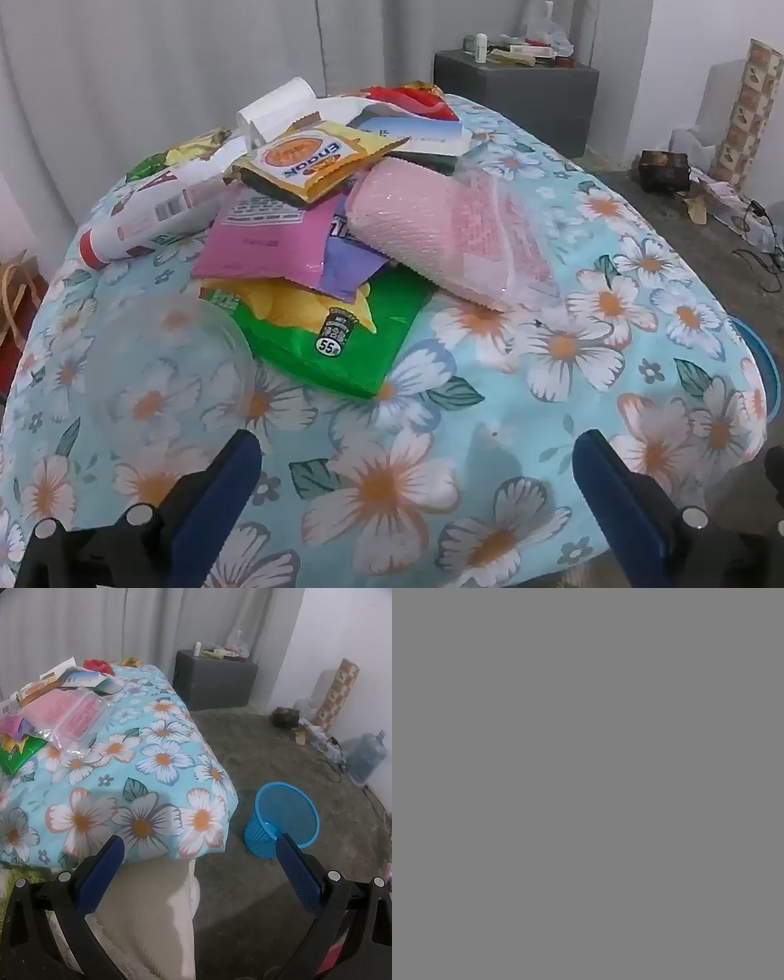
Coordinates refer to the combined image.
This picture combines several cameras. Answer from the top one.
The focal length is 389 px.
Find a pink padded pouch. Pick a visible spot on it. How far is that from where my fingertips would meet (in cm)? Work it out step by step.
Where the fingertips would meet: at (410, 429), depth ~ 13.1 cm
Pink padded pouch: at (450, 234), depth ~ 18.8 cm
Ahead = object depth - fingertip depth = 18.8 - 13.1 = 5.7 cm
Right of the fingertips ~ 2.0 cm
Down from the fingertips ~ -8.1 cm
Distance = sqrt(ahead**2 + right**2 + down**2) = sqrt(5.7**2 + 2.0**2 + (-8.1)**2) = 10.1 cm
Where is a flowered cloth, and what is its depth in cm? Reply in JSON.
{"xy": [476, 473], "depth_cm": 14.8}
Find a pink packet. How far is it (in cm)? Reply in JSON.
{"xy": [268, 240], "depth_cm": 20.2}
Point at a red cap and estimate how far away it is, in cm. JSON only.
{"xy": [89, 249], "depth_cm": 26.1}
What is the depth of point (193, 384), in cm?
19.2
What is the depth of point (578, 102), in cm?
118.9
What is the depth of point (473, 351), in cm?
18.9
